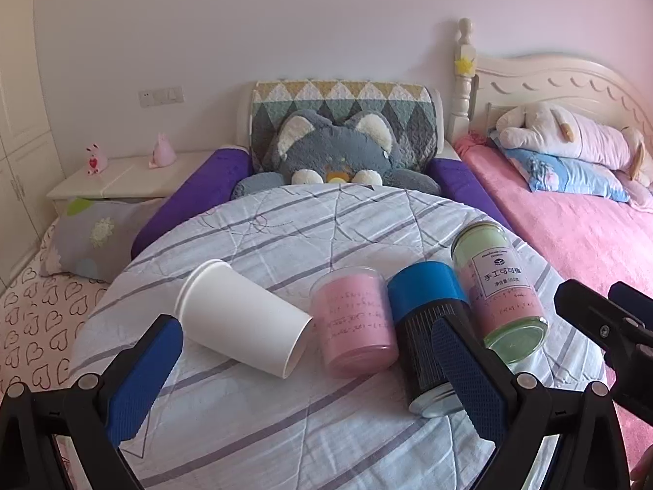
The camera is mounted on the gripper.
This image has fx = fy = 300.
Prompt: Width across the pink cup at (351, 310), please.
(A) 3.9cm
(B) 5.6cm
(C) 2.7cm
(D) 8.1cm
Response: B

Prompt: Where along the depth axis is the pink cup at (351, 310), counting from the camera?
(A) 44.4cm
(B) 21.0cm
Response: B

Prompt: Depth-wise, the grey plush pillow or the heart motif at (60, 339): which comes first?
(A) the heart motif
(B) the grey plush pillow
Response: A

